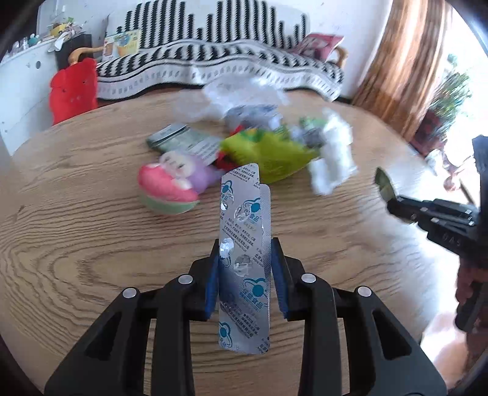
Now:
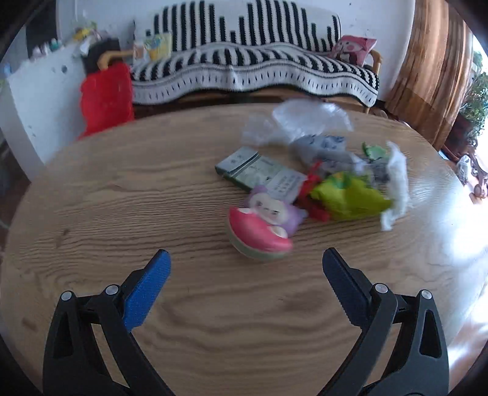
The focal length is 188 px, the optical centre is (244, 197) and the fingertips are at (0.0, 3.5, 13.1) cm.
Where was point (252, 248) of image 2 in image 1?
[153, 198]
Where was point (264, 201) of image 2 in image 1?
[173, 157]
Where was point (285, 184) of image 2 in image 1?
[207, 149]
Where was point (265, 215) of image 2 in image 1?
[172, 169]
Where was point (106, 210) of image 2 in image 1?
[55, 184]
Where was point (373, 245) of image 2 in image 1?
[308, 209]
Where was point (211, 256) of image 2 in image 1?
[129, 216]
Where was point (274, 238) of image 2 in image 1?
[174, 189]
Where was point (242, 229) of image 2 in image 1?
[145, 181]
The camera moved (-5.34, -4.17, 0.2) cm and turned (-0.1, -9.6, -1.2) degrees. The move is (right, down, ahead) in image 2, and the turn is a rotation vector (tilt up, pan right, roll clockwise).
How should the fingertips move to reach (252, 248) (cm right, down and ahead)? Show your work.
In image 1: (153, 198)
Lens distortion: too large to triangulate
Estimated depth ≈ 14.4 cm
Right of the camera = (x − centre x) × depth / focal length = (252 − 244) × 14.4 / 188 = 0.6 cm
Down from the camera = (y − centre y) × depth / focal length = (248 − 197) × 14.4 / 188 = 3.9 cm
Offset = (right, down, depth) − fingertips = (0.6, 3.9, 14.4) − (0.0, 3.5, 13.1) = (0.6, 0.4, 1.3) cm
Would closing now pinch that exact spot? maybe
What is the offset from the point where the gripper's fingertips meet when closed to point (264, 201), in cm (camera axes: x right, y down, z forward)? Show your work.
In image 1: (173, 157)
Lens distortion: too large to triangulate
Estimated depth ≈ 16.7 cm
Right of the camera = (x − centre x) × depth / focal length = (264 − 244) × 16.7 / 188 = 1.8 cm
Down from the camera = (y − centre y) × depth / focal length = (201 − 197) × 16.7 / 188 = 0.4 cm
Offset = (right, down, depth) − fingertips = (1.8, 0.4, 16.7) − (0.0, 3.5, 13.1) = (1.8, -3.1, 3.6) cm
Would closing now pinch that exact spot? no
